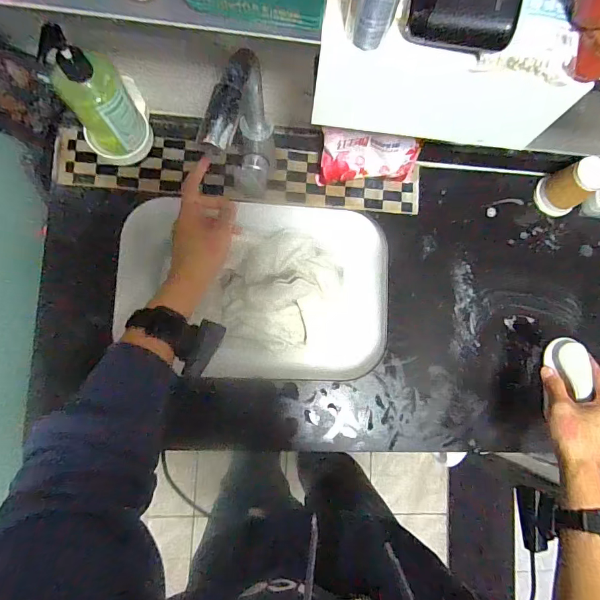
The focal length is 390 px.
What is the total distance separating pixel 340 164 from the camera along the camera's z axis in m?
0.632

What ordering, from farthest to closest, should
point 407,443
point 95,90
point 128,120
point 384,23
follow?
1. point 407,443
2. point 128,120
3. point 95,90
4. point 384,23

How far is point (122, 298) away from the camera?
26.21 inches

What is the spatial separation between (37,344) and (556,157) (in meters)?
0.899

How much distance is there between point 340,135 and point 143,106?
291mm

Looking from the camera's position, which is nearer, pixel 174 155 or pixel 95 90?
pixel 95 90

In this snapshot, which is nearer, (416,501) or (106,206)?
(106,206)

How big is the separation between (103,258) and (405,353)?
0.516 m

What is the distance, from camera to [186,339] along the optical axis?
0.471 meters

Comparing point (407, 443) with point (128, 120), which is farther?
point (407, 443)

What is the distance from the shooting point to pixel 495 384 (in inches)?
25.27

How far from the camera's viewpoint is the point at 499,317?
65.7cm

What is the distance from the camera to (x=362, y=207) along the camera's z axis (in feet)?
2.204

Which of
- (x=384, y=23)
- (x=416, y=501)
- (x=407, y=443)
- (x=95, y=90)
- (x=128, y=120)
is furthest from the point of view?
(x=416, y=501)

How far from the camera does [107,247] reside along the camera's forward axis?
2.186ft

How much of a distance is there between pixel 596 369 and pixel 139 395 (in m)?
0.566

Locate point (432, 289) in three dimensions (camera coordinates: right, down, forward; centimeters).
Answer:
(23.2, -1.6, 66.6)

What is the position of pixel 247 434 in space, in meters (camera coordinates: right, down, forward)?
(-0.076, 0.203, 0.590)

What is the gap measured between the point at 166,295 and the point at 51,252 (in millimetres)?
299

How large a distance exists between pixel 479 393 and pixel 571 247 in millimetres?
322

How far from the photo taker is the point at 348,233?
80.2 centimetres

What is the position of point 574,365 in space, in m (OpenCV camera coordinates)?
(0.377, 0.091, 0.506)

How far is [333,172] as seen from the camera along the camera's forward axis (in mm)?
642
